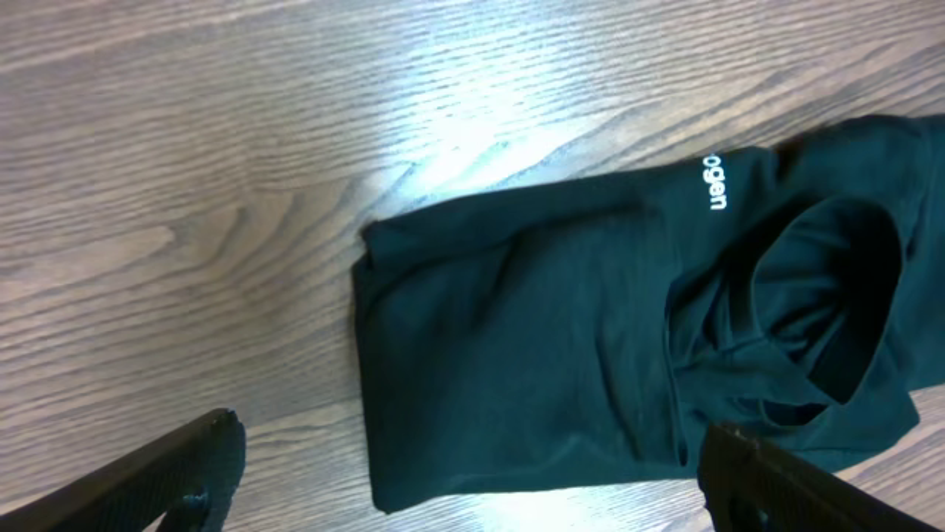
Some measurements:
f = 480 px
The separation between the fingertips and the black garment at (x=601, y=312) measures 16.7 cm.
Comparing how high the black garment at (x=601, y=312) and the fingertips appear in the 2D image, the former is higher.
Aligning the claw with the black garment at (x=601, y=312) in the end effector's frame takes 6.6 cm to the right and 5.8 cm down.
